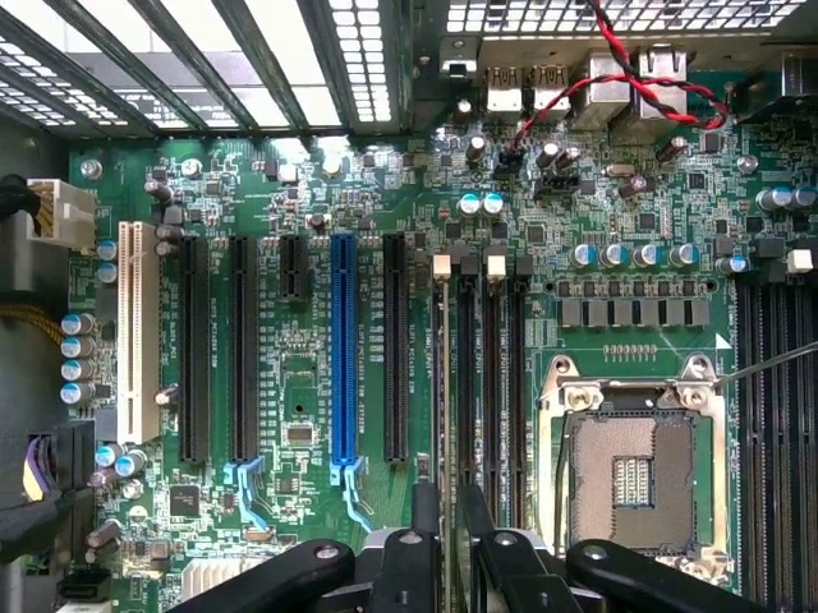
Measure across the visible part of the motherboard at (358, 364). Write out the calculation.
Actual span ≈ 27.0 cm
Edges: (67, 375), (738, 352)
Span in the image = √((738 - 67)² + (375 - 352)²) = 671 px
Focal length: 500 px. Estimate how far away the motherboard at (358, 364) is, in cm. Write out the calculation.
Depth = focal length · actual span / span in the image = 500 · 27.0 / 671 = 20.1 cm
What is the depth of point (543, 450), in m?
0.203
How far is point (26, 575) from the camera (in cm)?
19.4
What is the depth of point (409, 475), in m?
0.204
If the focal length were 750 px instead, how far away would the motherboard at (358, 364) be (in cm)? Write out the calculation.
Depth = focal length · actual span / span in the image = 750 · 27.0 / 671 = 30.2 cm
